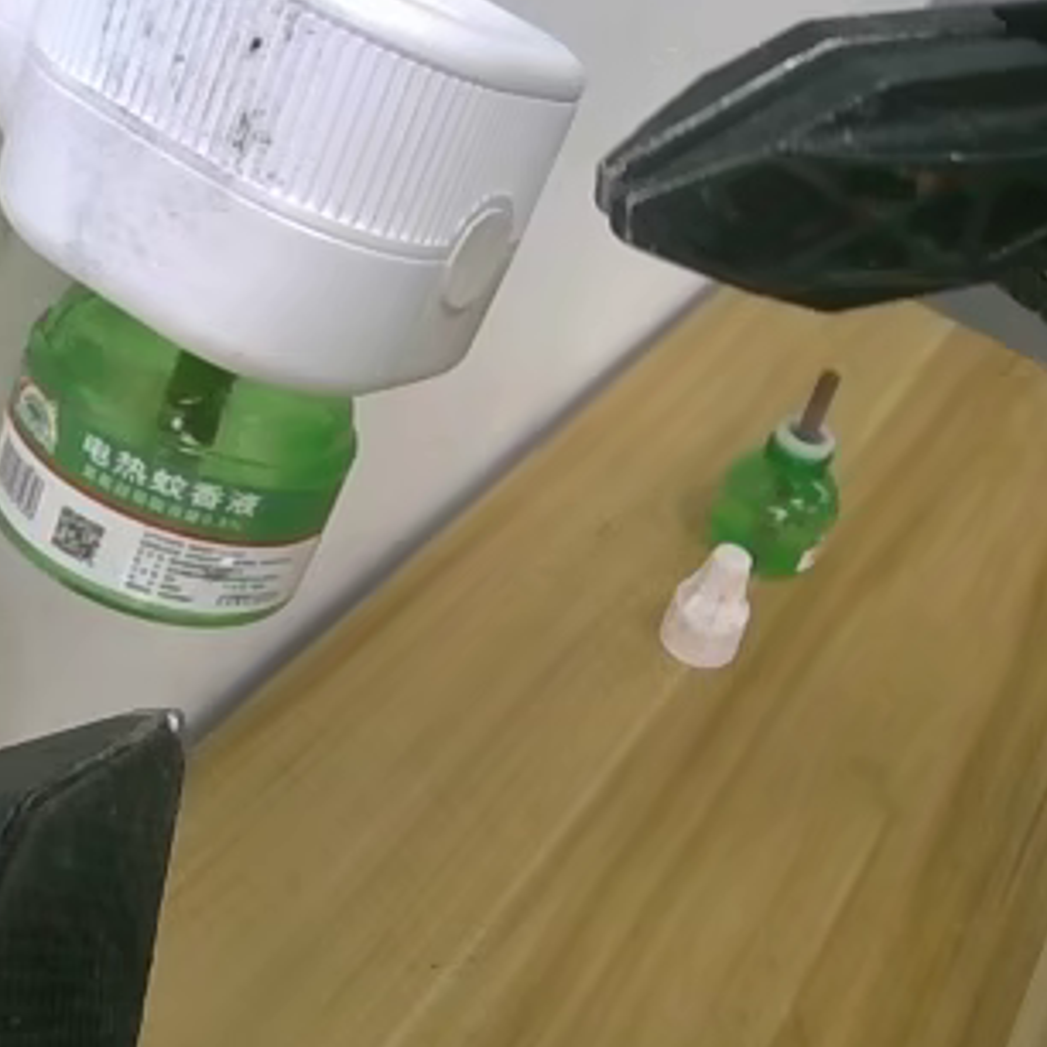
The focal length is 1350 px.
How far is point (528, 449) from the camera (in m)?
0.518
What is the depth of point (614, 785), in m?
0.407
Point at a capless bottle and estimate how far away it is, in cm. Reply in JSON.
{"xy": [774, 501], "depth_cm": 48.0}
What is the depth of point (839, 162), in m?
0.134
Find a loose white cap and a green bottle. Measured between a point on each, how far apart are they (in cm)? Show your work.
Loose white cap: pixel (706, 610), depth ≈ 44.4 cm
Green bottle: pixel (169, 470), depth ≈ 17.1 cm
Offset in the image plane ≈ 10.4 cm
Depth offset = 44.4 − 17.1 = 27.3 cm
Distance = √(offset in the image plane² + depth offset²) = √(10.4² + 27.3²) = 29.2 cm
